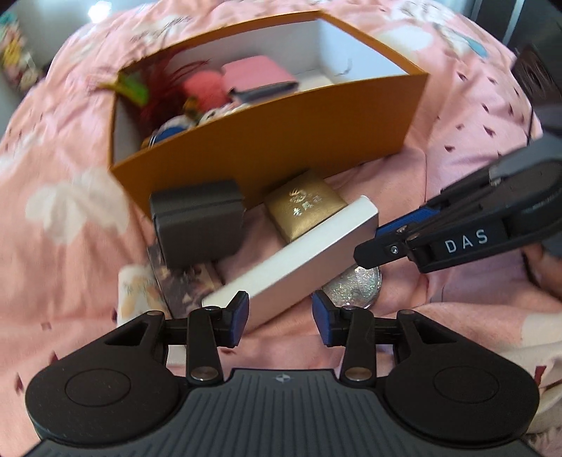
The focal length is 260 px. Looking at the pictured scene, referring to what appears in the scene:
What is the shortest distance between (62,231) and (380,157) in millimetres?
369

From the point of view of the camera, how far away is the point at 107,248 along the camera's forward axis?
22.3 centimetres

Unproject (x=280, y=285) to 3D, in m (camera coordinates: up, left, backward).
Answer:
(-0.037, 0.001, -0.194)

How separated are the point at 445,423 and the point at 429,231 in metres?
0.092

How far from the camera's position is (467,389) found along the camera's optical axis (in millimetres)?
45

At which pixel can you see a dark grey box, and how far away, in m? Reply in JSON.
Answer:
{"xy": [198, 219], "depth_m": 0.192}

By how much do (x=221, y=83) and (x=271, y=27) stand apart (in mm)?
120

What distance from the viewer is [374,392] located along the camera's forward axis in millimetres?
53

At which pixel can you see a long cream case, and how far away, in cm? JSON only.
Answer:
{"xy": [299, 259], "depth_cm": 19.0}

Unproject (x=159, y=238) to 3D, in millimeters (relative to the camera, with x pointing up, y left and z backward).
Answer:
(-3, 97, -192)

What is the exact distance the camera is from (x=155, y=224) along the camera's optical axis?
18.7cm

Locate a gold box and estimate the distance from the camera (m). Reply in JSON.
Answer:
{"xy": [304, 207], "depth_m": 0.225}

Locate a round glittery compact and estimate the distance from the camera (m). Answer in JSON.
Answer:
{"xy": [354, 286], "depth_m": 0.232}

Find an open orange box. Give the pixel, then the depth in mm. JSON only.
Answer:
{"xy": [281, 141], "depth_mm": 206}

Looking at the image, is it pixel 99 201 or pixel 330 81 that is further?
pixel 330 81

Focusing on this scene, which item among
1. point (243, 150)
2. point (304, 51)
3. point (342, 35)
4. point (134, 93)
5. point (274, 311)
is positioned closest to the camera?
point (243, 150)

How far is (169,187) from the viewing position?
0.640ft

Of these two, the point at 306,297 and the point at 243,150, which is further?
the point at 306,297

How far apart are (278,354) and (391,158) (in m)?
0.252

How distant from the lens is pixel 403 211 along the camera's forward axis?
0.835ft

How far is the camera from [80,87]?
409 millimetres

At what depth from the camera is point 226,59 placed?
0.999ft
